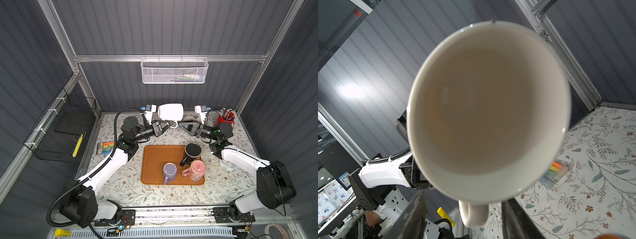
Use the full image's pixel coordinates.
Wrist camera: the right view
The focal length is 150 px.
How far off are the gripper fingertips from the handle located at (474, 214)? 11 millimeters
